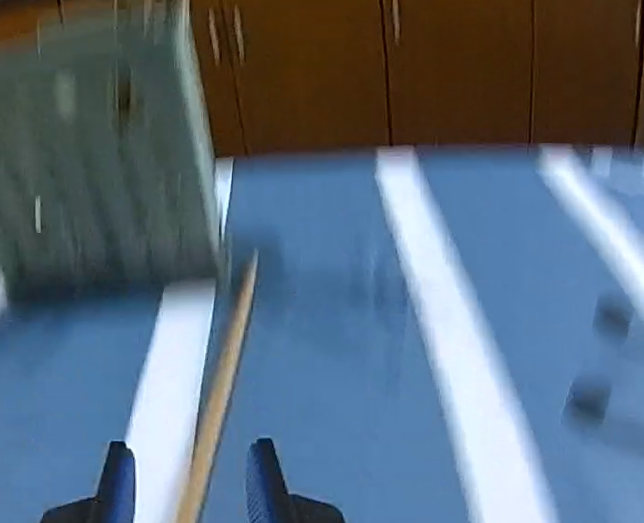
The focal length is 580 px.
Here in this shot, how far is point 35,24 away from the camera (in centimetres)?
117.1

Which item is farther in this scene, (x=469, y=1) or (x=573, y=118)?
(x=573, y=118)

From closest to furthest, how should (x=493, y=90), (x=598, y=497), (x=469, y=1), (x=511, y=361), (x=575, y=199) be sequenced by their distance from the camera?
(x=598, y=497), (x=511, y=361), (x=575, y=199), (x=469, y=1), (x=493, y=90)

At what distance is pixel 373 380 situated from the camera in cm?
24.4

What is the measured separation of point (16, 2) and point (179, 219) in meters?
1.222

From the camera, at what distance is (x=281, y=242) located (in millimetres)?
336

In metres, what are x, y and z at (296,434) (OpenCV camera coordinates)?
(-0.009, 0.068, 0.219)

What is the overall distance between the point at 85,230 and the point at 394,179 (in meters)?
0.217

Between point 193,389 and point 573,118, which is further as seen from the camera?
point 573,118

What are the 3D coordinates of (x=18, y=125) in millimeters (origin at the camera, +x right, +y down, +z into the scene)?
(-134, -65, 230)

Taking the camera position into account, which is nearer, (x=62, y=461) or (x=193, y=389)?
(x=62, y=461)

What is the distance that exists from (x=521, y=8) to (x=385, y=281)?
132.4cm

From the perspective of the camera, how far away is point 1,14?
1.137 metres

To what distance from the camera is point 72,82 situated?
8.78 inches

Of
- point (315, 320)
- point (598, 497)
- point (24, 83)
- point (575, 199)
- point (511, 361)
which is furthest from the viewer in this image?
point (575, 199)

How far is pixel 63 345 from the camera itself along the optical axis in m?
0.268

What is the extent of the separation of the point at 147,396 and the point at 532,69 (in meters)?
1.473

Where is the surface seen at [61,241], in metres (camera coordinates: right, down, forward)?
(-0.131, -0.012, 0.271)

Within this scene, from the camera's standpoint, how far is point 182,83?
234 millimetres

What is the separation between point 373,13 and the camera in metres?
1.303

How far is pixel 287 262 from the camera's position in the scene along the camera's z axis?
319mm

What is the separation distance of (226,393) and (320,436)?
0.045 metres

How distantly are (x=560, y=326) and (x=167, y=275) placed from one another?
0.668 feet
